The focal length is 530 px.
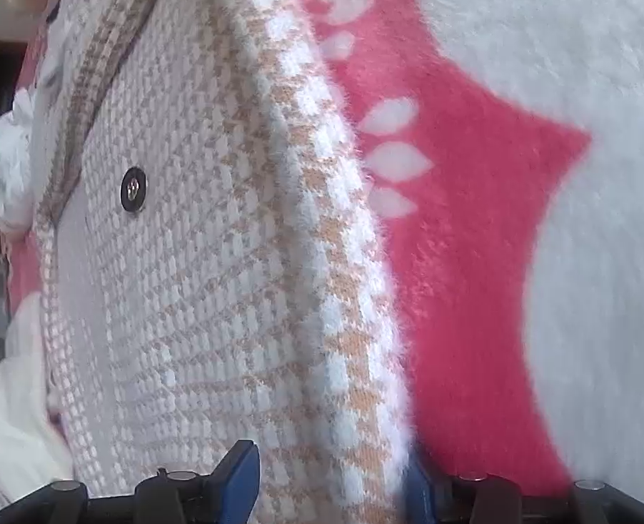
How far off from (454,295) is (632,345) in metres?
0.05

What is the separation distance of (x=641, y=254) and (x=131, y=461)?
1.051 feet

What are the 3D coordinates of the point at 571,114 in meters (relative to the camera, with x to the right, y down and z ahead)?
(0.052, -0.032, 0.100)

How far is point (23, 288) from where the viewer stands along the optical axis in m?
0.70

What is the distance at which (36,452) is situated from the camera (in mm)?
523

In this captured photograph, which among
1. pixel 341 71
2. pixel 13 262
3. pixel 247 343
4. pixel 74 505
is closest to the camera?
pixel 74 505

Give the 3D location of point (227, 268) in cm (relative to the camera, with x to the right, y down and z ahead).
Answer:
(-3.5, 0.2, 19.5)

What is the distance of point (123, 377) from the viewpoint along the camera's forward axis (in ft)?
1.03

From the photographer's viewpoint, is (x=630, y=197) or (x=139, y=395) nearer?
(x=630, y=197)

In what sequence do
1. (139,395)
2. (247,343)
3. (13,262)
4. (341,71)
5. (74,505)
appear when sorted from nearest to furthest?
(74,505), (341,71), (247,343), (139,395), (13,262)

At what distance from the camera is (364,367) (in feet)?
0.41

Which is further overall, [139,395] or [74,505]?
[139,395]

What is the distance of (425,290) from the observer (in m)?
0.13

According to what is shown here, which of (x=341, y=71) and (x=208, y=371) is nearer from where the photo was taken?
(x=341, y=71)

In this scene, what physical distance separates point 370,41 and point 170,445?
0.667ft

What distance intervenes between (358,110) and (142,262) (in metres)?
0.17

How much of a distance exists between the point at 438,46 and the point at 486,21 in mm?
16

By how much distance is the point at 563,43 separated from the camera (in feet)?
0.32

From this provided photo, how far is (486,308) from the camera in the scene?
12.0 cm

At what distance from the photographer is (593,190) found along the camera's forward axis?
97 mm

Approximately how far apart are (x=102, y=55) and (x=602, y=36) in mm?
294

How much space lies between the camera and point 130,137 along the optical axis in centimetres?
28.7

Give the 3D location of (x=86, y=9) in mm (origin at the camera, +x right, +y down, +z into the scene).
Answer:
(-160, -178, 311)
